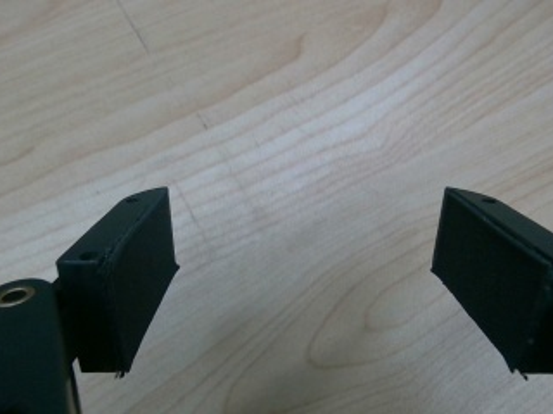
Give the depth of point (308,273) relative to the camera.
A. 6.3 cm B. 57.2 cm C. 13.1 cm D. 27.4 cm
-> C.
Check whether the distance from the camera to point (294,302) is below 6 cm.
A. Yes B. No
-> B.
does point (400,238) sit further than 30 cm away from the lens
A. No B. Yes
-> A.
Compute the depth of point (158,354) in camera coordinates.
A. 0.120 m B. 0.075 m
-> A.
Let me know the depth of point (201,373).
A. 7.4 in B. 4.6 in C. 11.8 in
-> B.
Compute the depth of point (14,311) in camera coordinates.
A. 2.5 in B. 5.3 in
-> A.
